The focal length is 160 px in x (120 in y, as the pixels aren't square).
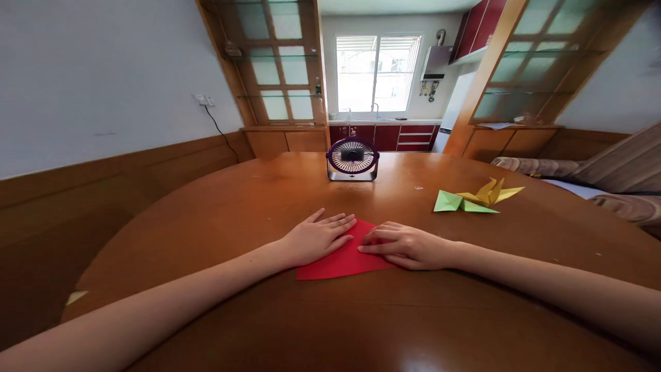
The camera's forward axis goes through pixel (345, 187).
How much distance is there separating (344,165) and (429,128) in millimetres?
3133

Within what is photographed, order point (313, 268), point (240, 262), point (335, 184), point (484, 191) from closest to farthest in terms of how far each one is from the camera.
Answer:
1. point (240, 262)
2. point (313, 268)
3. point (484, 191)
4. point (335, 184)

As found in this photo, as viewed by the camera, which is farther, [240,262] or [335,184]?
[335,184]

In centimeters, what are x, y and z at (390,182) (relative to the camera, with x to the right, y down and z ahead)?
(14.8, -2.0, 54.0)

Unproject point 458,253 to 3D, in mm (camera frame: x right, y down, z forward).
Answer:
(155, 121, 226)

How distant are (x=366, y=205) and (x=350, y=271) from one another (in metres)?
0.205

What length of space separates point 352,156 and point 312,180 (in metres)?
0.169

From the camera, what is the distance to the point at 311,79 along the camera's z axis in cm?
152.9

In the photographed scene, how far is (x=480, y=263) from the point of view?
8.48 inches

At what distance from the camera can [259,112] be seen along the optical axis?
1.815 metres

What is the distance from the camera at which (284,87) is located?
1692 mm

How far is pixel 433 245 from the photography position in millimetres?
234

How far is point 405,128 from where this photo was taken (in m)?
3.119

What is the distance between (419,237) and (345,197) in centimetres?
24.2

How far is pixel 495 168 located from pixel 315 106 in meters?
1.699

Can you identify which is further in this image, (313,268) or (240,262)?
(313,268)

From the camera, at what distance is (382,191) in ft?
1.570

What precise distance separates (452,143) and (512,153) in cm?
58.4

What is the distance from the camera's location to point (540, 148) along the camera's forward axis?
5.472 feet

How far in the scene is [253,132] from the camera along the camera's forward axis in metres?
1.710

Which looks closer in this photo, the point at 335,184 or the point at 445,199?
the point at 445,199

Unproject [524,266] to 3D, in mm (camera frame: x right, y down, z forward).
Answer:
(217, 128, 200)

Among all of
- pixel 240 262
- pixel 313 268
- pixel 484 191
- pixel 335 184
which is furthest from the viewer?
pixel 335 184
